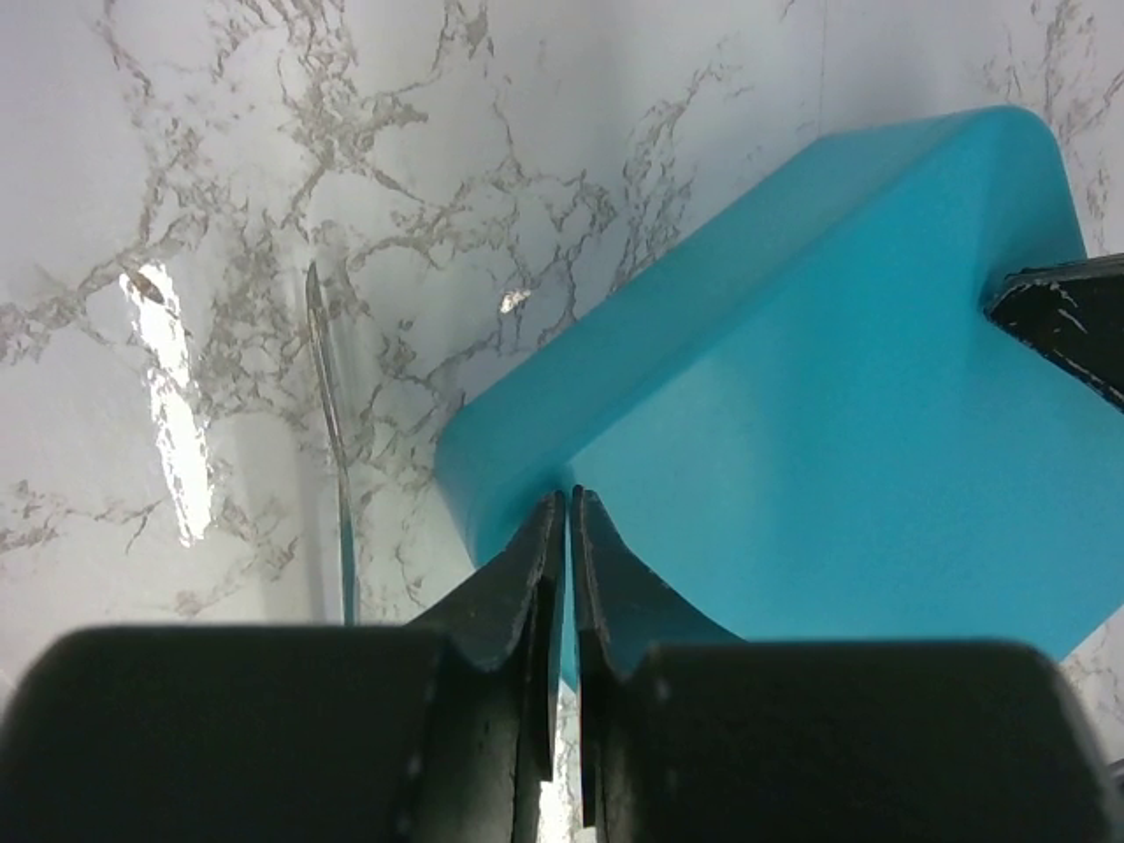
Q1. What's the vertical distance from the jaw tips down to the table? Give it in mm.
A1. 69 millimetres.

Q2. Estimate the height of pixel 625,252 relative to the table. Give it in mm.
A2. 0 millimetres.

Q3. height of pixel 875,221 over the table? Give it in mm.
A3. 63 millimetres.

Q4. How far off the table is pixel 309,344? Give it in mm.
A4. 0 millimetres.

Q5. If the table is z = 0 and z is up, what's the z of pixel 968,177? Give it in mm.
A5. 64 millimetres.

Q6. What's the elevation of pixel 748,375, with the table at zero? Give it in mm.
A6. 62 millimetres.

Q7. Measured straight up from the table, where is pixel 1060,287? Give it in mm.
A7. 82 millimetres.

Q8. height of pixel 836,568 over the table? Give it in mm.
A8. 63 millimetres.

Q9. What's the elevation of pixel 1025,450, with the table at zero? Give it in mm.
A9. 65 millimetres.

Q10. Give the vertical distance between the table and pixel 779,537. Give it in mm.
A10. 63 millimetres.

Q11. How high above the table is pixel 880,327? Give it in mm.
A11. 64 millimetres.

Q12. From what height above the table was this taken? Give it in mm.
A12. 200 millimetres.

